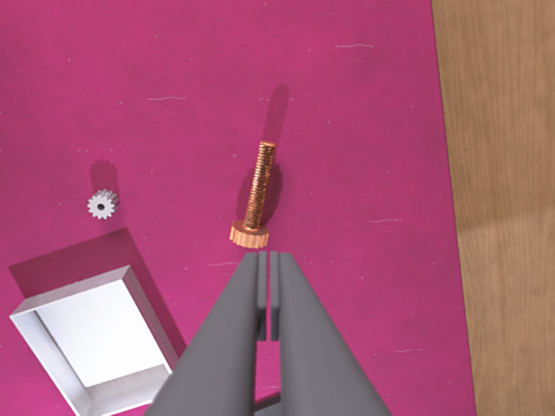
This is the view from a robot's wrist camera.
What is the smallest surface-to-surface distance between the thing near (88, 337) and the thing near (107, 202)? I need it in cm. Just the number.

6

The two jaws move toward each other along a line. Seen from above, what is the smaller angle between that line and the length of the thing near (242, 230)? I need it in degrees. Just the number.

78

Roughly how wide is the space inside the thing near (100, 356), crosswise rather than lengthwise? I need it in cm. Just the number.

11

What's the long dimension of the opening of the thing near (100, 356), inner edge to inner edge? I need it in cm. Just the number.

15

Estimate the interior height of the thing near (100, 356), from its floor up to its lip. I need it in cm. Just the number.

3

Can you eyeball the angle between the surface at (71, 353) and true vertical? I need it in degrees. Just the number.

90

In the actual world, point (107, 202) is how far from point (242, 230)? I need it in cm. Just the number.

13

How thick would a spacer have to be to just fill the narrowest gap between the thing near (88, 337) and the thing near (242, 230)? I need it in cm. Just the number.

11

